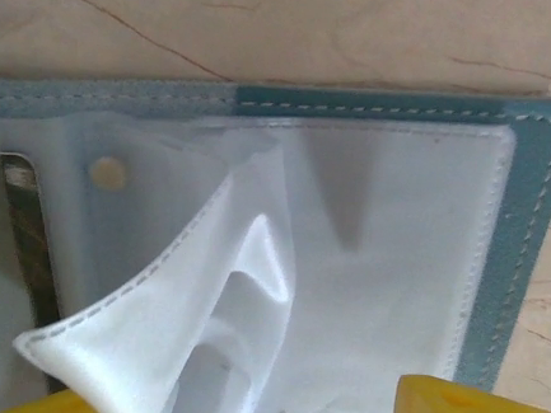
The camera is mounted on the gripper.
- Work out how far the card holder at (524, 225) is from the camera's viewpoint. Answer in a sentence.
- The camera sees the card holder at (524, 225) at a depth of 10.0 cm.
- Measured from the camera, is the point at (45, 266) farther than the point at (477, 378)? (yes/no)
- No.
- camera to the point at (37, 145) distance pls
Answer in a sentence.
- Seen from the camera, the point at (37, 145) lies at a depth of 8.4 cm.
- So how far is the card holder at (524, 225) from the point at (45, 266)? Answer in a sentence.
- The distance separating the card holder at (524, 225) and the point at (45, 266) is roughly 9.4 cm.
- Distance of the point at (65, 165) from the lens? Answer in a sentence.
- From where the picture was taken, the point at (65, 165) is about 8.5 cm away.
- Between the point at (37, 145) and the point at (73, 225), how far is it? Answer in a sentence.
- The distance of the point at (73, 225) from the point at (37, 145) is about 1.6 cm.
